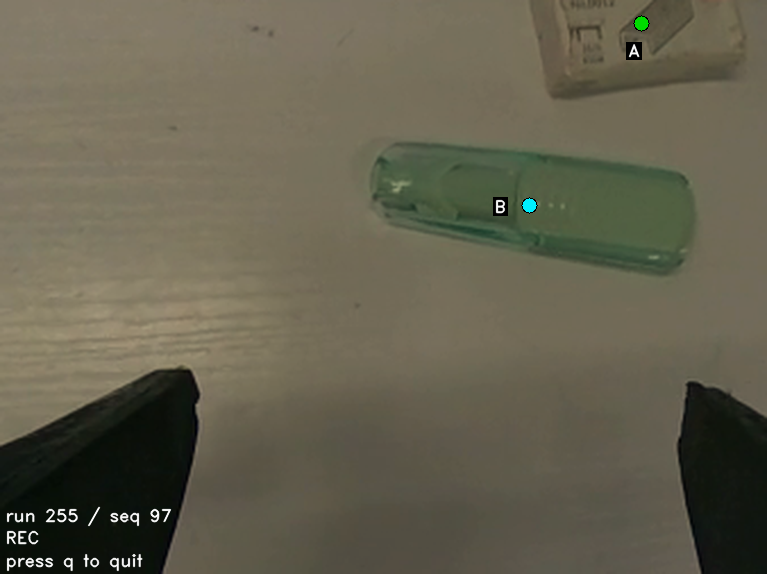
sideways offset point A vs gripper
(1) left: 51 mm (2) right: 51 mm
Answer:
(2)
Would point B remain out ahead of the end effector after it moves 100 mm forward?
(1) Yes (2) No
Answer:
(2)
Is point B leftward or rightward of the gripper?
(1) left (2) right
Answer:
(2)
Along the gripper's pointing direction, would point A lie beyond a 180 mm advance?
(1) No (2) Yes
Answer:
(1)
